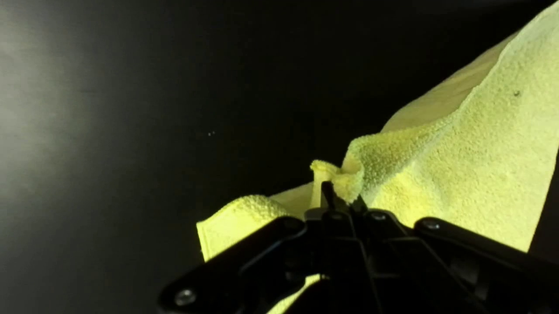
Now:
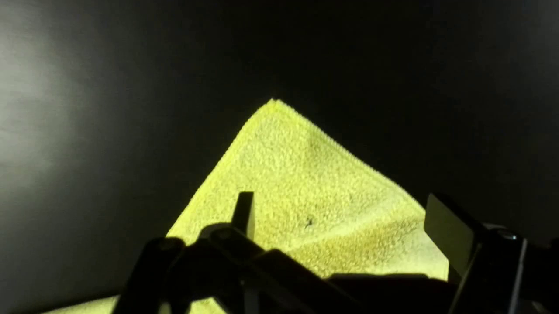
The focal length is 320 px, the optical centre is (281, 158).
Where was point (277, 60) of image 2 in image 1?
[442, 37]
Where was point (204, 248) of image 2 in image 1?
on the gripper
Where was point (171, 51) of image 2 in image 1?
[369, 33]
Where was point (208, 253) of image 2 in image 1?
on the gripper
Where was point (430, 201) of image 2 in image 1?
on the gripper
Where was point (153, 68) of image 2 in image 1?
[353, 47]
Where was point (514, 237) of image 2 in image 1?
on the gripper
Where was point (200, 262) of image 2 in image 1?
on the gripper
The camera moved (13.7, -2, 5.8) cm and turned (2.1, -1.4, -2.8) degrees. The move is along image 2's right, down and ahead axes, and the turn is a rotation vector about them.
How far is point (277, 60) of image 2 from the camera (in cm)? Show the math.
Match in image 1: (442, 37)
Lens distortion: small
Corrected for the turn = (442, 37) rotated by (-2.1, 1.4, 2.8) degrees = (455, 57)
Shift in x = 455 - 277 = 178 px
Pixels from centre = 455 - 281 = 174 px
Depth = (focal length × move right - pixels from centre × move ahead) / shift = (320 × 13.7 - 174 × 5.8) / 178 = (4384 - 1009.2) / 178 = 3374.8 / 178 = 19.0 cm
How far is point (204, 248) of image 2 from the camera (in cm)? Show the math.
Match in image 1: it moves with the camera, so can't triangulate
Depth ≈ 11.4 cm
